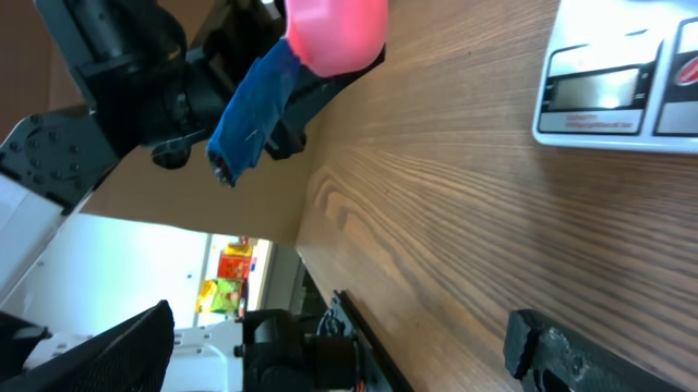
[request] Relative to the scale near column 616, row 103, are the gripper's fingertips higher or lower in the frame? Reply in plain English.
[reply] In the frame, the gripper's fingertips appear lower than the scale near column 616, row 103.
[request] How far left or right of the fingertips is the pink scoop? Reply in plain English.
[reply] I'd say 0.2 in to the left.
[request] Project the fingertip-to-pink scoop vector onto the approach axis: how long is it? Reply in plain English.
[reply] Around 4.6 in forward.
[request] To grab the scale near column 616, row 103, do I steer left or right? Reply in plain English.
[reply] The scale? right.
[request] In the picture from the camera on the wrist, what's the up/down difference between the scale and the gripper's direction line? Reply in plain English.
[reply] About 1.4 in up.
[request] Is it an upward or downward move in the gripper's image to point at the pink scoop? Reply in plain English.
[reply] Camera frame says up.
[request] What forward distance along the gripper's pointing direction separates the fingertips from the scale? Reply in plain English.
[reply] Looks like 5.1 in.
